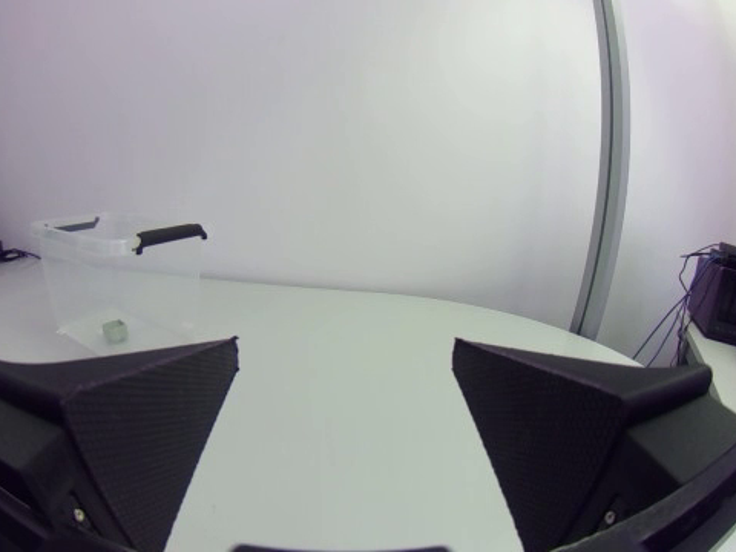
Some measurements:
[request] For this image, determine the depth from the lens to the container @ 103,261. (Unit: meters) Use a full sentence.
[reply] The container @ 103,261 appears at a camera distance of 0.312 m.
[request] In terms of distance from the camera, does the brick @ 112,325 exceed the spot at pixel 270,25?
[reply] no
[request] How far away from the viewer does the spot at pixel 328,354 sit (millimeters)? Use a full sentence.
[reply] The spot at pixel 328,354 appears at a camera distance of 514 mm.
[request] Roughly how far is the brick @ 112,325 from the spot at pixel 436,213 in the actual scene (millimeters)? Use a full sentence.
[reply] The distance of the brick @ 112,325 from the spot at pixel 436,213 is about 681 mm.
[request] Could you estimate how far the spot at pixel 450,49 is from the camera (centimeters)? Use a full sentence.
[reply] The distance between the lens and the spot at pixel 450,49 is 66.9 cm.
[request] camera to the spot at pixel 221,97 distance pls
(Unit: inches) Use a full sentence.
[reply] In camera coordinates, the spot at pixel 221,97 has a depth of 25.7 in.
